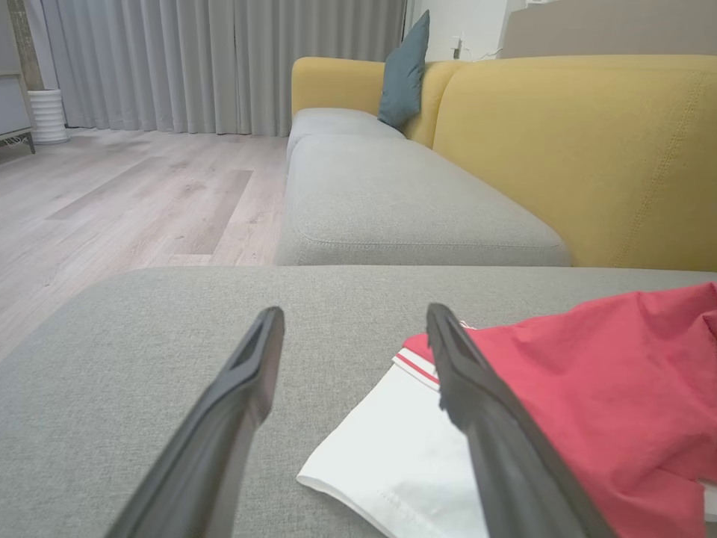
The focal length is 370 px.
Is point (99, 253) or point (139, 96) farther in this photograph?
point (139, 96)

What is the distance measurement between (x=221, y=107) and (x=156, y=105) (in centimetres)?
57.0

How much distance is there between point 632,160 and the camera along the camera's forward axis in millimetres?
636

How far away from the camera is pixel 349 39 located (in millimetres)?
3312

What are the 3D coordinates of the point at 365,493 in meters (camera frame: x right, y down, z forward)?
(0.004, 0.127, 0.200)

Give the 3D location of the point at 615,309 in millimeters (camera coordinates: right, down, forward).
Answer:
(174, 28, 245)

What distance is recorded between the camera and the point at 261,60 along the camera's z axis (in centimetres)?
328.8

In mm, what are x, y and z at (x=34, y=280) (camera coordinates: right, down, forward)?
(-960, 33, 1037)

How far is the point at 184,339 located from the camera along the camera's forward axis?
12.47 inches

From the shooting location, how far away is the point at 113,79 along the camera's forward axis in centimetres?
316.1

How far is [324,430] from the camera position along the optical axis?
9.44 inches

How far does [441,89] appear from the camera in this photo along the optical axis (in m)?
1.586

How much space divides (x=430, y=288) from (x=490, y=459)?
1.176ft

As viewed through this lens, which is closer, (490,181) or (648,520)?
(648,520)

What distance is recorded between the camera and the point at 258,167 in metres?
2.437

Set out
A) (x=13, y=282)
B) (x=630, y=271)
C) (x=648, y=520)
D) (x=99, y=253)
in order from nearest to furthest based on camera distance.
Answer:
(x=648, y=520), (x=630, y=271), (x=13, y=282), (x=99, y=253)

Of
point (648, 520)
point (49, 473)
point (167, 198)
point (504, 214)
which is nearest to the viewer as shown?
point (648, 520)

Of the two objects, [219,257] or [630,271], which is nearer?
[630,271]

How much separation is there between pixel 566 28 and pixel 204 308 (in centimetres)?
150.0

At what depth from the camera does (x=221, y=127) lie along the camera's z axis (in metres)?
3.472

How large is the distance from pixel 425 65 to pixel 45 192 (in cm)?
193.8

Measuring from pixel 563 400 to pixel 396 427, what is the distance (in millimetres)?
109

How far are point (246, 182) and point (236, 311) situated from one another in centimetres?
188.5
